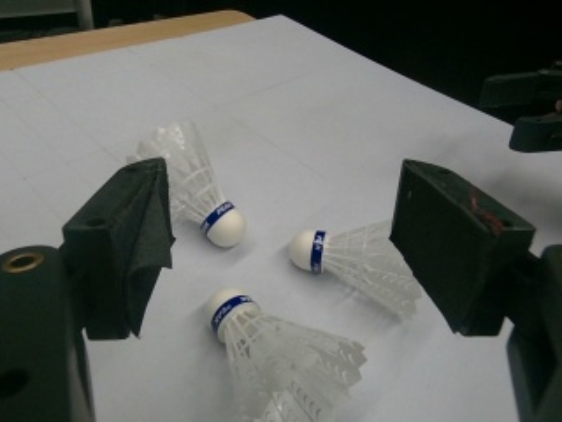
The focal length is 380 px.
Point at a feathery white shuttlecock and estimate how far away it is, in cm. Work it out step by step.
Position in the image: (199, 204)
Opposite edges: (155, 132), (234, 244)
Size in pixels = sqrt((234 - 155)^2 + (244 - 132)^2) = 137 px
Physical size ≈ 8.2 cm
Depth = focal length * physical size / size in pixels = 380 * 8.2 / 137 = 22.7 cm
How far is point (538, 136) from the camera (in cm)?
24.5
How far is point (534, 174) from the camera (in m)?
0.381
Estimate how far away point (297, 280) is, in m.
0.237
